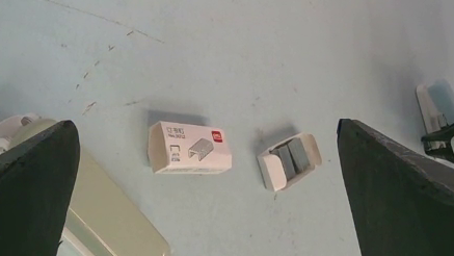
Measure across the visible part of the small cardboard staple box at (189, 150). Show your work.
True span ≈ 3.1 cm
Edge pixels: (189, 125), (189, 173)
Apparent span = 173 - 125 = 48 px
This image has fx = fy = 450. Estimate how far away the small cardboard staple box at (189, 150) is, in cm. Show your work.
Depth = focal length × true span / apparent span = 450 × 3.1 / 48 = 29.1 cm
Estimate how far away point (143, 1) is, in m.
0.32
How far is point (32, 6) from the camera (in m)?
0.26
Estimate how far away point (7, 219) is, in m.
0.10
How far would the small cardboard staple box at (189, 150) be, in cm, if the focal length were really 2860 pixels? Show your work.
Depth = focal length × true span / apparent span = 2860 × 3.1 / 48 = 184.7 cm
